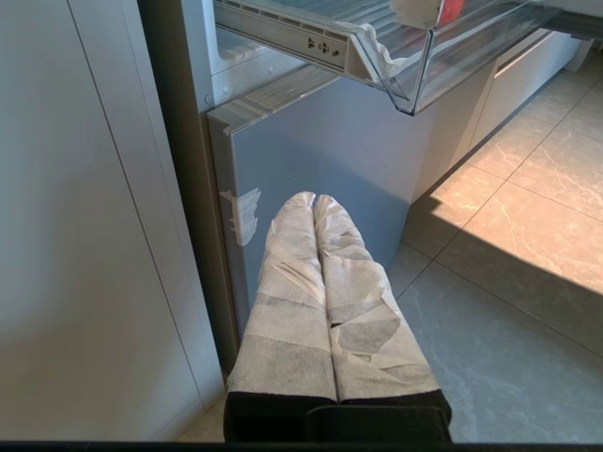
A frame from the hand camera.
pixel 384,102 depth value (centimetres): 72.4
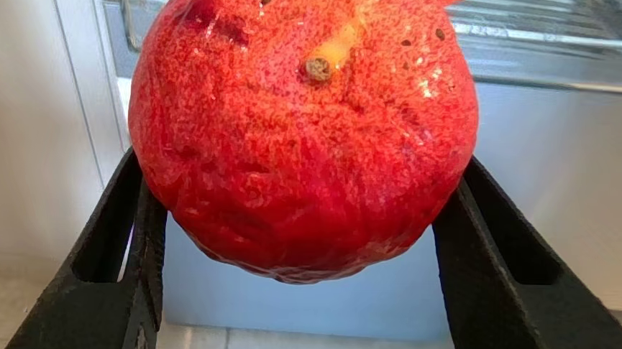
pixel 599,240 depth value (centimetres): 95.1
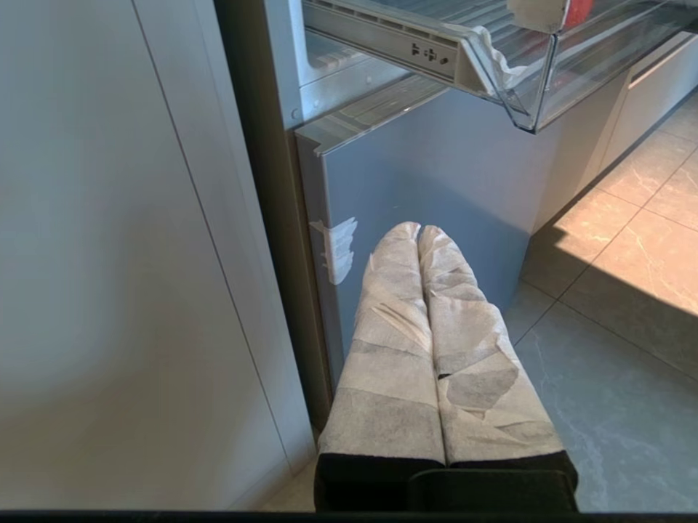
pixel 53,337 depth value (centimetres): 46.4
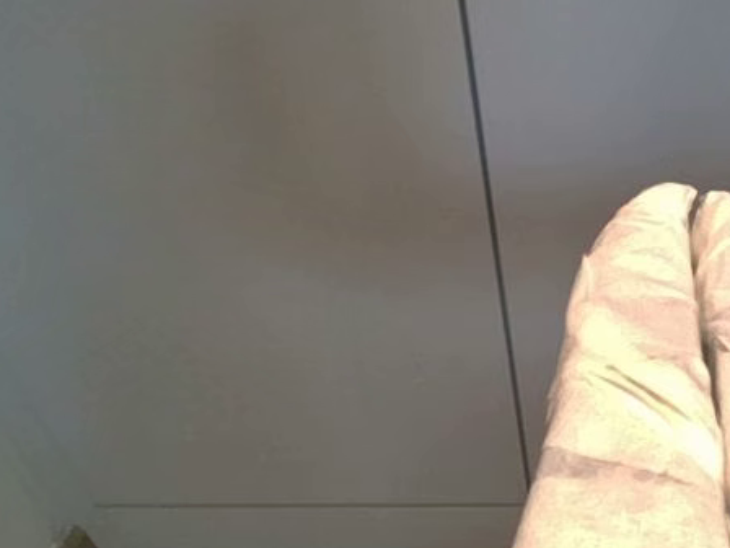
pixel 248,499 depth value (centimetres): 111.3
